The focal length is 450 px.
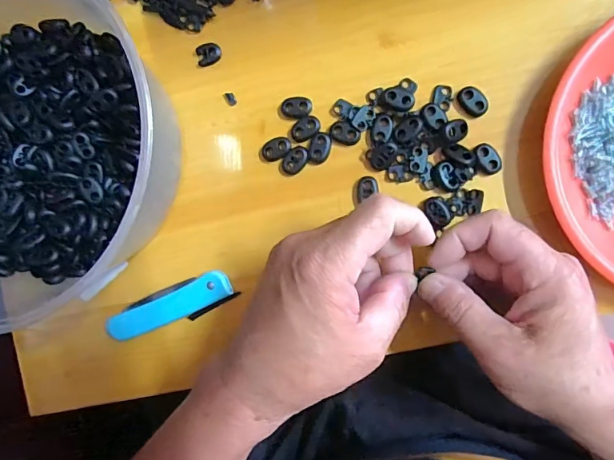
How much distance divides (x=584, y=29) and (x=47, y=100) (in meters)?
0.375

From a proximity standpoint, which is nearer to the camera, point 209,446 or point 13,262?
point 209,446

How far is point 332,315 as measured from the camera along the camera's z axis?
0.224 metres

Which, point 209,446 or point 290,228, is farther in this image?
point 290,228

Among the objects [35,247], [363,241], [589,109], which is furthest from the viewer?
[35,247]

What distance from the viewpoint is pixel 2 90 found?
0.341 metres

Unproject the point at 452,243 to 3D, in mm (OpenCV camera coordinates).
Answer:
(83, 8, 257)

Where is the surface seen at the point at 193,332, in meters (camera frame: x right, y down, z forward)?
(-0.087, 0.079, 0.348)

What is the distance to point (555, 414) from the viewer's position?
23.1 cm

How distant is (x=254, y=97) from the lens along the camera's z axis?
331 mm

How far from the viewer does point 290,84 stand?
32.6cm

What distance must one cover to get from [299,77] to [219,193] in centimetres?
10.3

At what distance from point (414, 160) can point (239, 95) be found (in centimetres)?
13.6

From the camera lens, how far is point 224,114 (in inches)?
13.15

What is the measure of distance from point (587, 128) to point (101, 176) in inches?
12.94

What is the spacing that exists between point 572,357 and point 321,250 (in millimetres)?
137

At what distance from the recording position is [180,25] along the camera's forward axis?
1.100 feet

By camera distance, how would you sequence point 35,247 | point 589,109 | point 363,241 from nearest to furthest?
point 363,241, point 589,109, point 35,247

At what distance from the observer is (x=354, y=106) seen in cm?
31.5

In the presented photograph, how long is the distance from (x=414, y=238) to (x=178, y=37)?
0.232 m

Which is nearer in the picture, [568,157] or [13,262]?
[568,157]

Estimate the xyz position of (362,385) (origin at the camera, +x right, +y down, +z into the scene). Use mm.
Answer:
(46, 129, 373)

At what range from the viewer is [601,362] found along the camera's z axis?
0.231 metres
